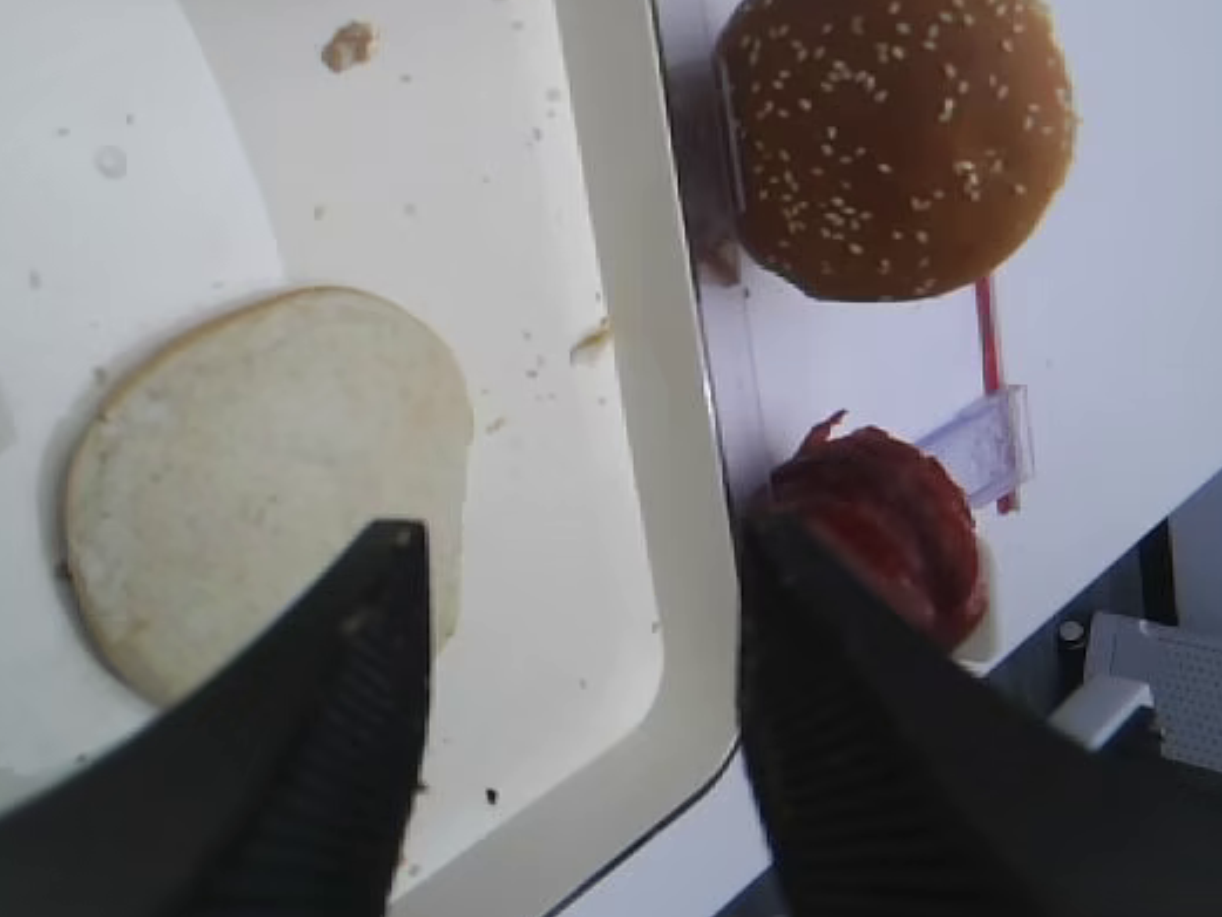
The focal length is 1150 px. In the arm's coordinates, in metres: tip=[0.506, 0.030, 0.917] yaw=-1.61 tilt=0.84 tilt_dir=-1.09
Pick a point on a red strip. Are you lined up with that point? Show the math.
Red strip: at (990, 383)
Where the gripper would land if lowered straight down: (111, 493)
Error right in the picture ~ 0.331 m
Error up in the picture ~ 0.010 m
Picture right, in the arm's axes = (cos(yaw), sin(yaw)) = (cos(-1.61), sin(-1.61)) = (-0.039, -0.999)
Picture up, in the arm's axes = (-sin(yaw), cos(yaw)) = (0.999, -0.039)
Move = error right * picture right + error up * picture up = 0.331 * (-0.039, -0.999) + 0.010 * (0.999, -0.039) = (-0.003, -0.331) m
Target = tip + move = (0.506, 0.030) + (-0.003, -0.331) = (0.503, -0.301) m
Length of the move = sqrt((-0.003)**2 + (-0.331)**2) = 0.331 m
Lined up (within 0.02 m)? 0.331 >= 0.02, so no
